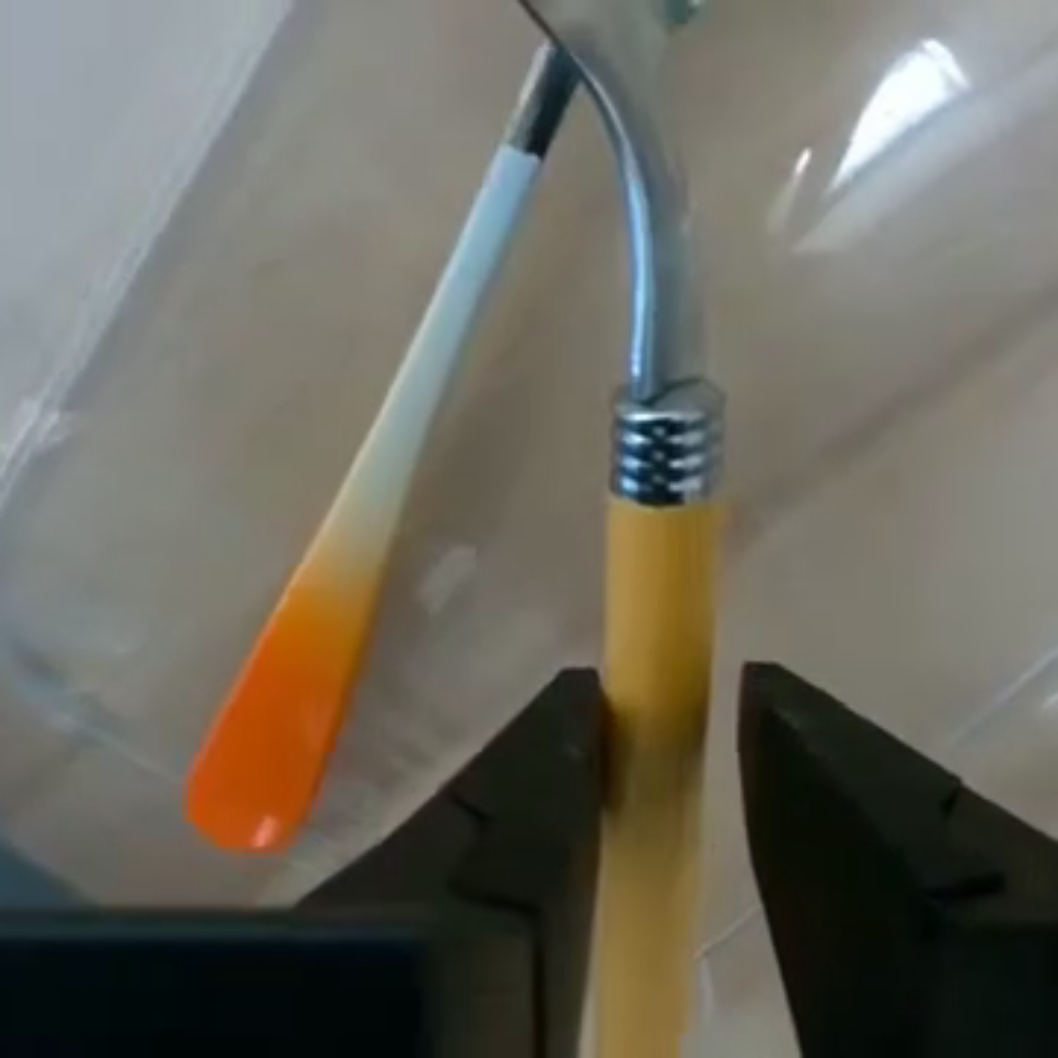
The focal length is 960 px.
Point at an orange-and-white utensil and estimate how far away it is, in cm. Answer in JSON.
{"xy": [371, 504], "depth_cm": 11.2}
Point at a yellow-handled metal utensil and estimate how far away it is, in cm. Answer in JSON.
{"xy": [659, 574], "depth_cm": 9.2}
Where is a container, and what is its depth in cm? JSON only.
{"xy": [77, 574], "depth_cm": 12.0}
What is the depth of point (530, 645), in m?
0.125
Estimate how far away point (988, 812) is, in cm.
7.1
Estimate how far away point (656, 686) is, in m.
0.094
